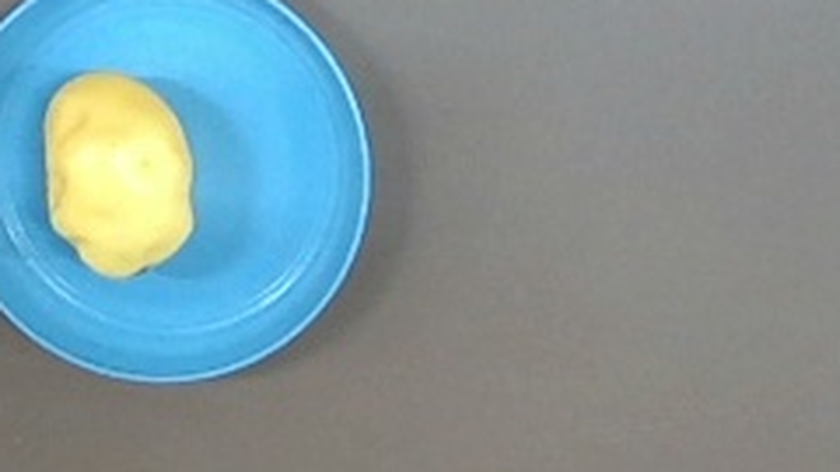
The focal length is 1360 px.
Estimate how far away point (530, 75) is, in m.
0.631
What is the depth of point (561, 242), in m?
0.640
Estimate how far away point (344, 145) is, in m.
0.622
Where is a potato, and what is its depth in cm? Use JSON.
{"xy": [117, 169], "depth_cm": 58.7}
